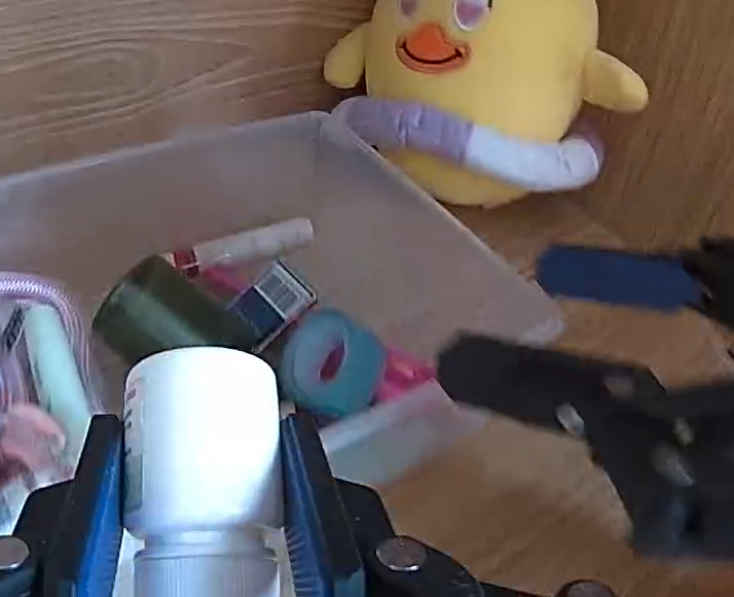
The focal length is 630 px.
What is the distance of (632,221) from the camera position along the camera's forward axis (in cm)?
40.8

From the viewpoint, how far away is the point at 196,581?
0.097 m

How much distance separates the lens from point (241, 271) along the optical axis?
0.311 m

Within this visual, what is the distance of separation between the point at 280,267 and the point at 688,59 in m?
0.282

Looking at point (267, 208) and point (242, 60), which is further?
point (242, 60)

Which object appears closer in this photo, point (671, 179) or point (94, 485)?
point (94, 485)

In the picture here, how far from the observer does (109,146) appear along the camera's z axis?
35.5cm

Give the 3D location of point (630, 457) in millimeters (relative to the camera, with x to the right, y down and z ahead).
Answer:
(53, 30, 114)

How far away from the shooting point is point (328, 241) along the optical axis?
1.093 feet

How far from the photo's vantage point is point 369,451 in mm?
200

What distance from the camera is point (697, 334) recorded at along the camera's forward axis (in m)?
0.367

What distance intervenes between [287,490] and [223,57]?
0.328m

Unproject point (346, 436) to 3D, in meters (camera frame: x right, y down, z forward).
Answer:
(-0.005, 0.038, 0.172)

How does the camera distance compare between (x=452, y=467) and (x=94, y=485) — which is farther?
(x=452, y=467)

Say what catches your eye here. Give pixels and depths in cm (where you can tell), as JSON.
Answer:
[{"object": "small white plastic bottle", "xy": [202, 434], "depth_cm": 10.4}, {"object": "clear plastic bin", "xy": [52, 208]}]

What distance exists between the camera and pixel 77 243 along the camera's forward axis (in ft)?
0.842

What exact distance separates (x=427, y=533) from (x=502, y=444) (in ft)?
0.197

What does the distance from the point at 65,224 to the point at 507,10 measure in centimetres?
24.8
